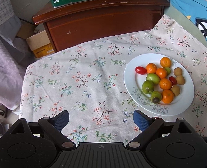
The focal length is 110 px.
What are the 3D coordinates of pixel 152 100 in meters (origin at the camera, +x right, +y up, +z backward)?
(0.104, -0.035, -0.225)

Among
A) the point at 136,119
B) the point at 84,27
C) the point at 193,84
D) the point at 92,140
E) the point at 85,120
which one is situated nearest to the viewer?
the point at 136,119

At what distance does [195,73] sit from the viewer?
0.945 ft

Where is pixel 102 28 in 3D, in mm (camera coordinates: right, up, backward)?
(-5, 196, -371)

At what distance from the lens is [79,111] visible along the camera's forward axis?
0.841 feet

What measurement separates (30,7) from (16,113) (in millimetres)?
716

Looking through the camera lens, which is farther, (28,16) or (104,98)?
(28,16)

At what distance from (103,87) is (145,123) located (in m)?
0.194

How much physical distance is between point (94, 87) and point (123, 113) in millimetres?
100

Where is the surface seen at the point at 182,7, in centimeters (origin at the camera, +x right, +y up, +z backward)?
(28.1, 26.9, -25.8)

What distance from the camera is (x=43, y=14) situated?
25.6cm

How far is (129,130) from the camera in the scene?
218mm

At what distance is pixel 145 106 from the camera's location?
0.760 ft

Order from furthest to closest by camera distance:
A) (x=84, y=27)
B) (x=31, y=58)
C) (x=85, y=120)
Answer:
(x=31, y=58)
(x=84, y=27)
(x=85, y=120)

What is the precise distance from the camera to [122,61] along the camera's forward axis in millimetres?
339

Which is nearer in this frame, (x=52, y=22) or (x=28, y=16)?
(x=52, y=22)

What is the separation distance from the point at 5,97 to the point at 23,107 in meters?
0.317

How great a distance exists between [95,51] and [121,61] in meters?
0.093

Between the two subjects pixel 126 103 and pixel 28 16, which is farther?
pixel 28 16

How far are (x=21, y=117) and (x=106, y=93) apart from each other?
0.244 m

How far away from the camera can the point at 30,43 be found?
0.430 m

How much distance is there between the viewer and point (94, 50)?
1.218 ft

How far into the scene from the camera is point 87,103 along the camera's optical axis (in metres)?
0.267
